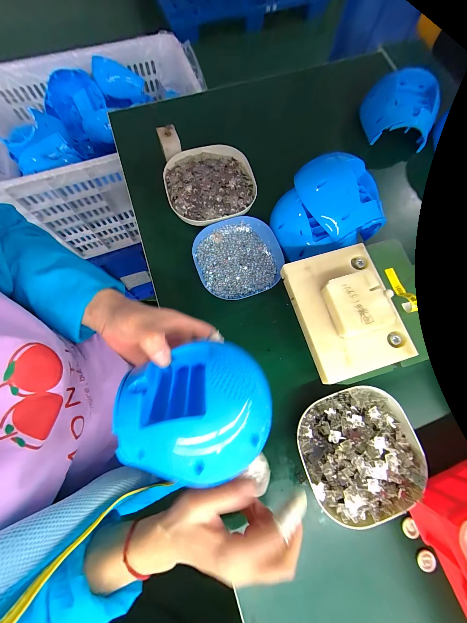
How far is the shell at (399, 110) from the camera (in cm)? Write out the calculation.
Endpoints: (416, 67), (416, 152)
Real size ≈ 14.5 cm
Size in pixels = 152 − 67 = 85 px
Focal length ≈ 240 px
Depth = focal length × real size / size in pixels = 240 × 14.5 / 85 = 40.9 cm
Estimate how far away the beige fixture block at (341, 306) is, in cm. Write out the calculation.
Endpoints: (325, 253), (371, 372)
Real size ≈ 14.7 cm
Size in pixels = √((371 − 325)² + (372 − 253)²) = 128 px
Depth = focal length × real size / size in pixels = 240 × 14.7 / 128 = 27.6 cm
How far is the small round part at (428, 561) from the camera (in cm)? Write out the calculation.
Endpoints: (426, 549), (426, 573)
Real size ≈ 2.8 cm
Size in pixels = 573 − 549 = 24 px
Depth = focal length × real size / size in pixels = 240 × 2.8 / 24 = 28.0 cm
